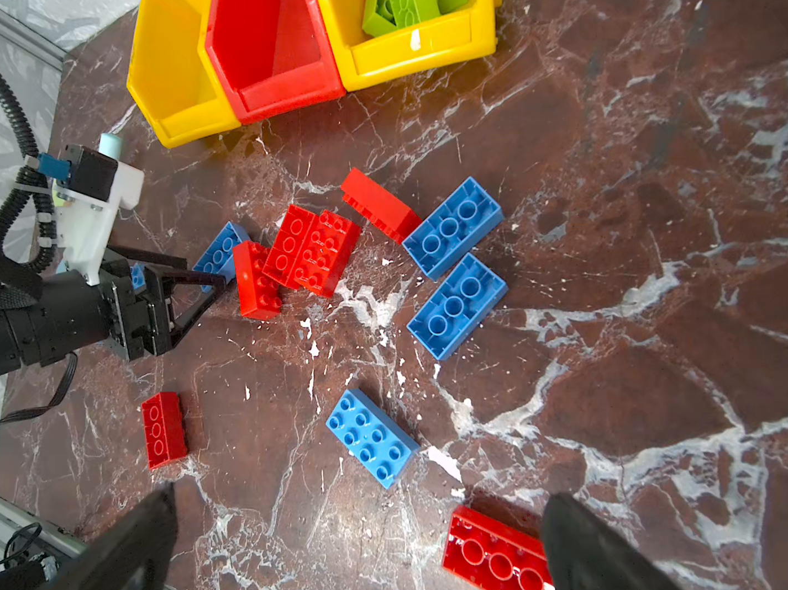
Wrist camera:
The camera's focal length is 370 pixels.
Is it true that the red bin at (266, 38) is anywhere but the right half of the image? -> yes
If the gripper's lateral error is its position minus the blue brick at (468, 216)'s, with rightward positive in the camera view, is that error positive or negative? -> negative
